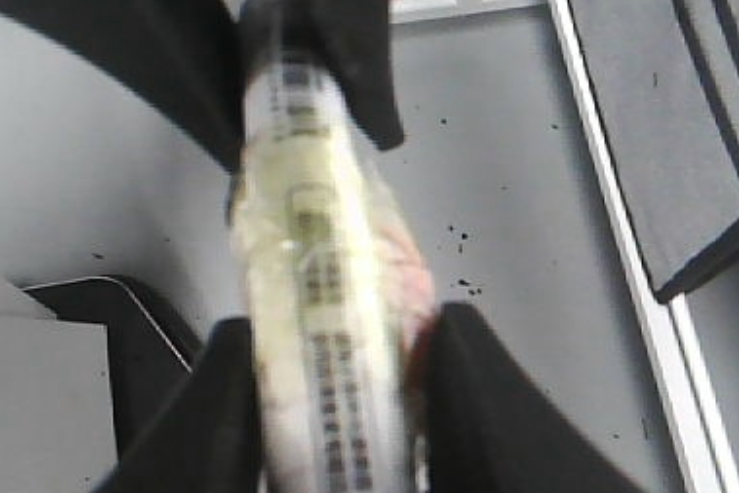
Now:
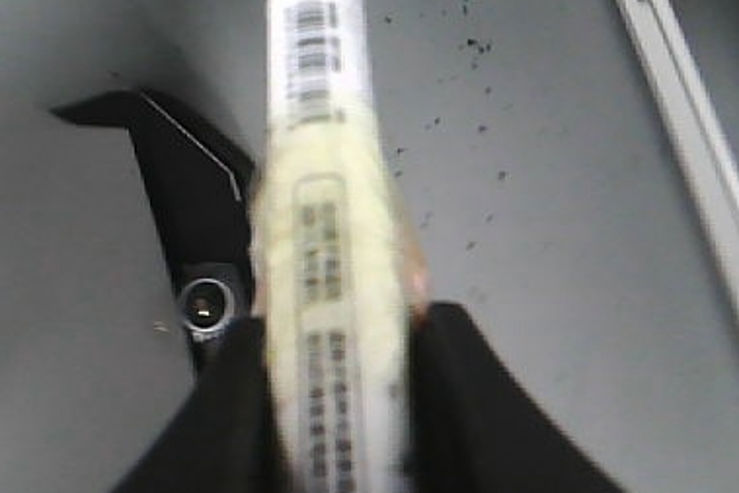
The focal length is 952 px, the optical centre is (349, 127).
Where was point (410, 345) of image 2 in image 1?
on the gripper
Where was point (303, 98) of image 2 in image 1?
moved
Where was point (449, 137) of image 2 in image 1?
hidden
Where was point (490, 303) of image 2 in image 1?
out of view
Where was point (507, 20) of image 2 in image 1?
[502, 268]
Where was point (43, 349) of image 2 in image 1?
out of view
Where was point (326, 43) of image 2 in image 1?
moved
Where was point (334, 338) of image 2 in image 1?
moved
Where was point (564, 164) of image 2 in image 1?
hidden
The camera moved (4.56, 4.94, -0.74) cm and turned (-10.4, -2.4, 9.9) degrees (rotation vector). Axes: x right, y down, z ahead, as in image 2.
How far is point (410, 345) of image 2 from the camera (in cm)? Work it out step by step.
Same point in image 1: it moves with the camera, so can't triangulate
Depth ≈ 10.5 cm
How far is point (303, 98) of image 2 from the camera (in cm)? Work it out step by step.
Same point in image 1: it moved, so can't triangulate
Depth ≈ 12.2 cm
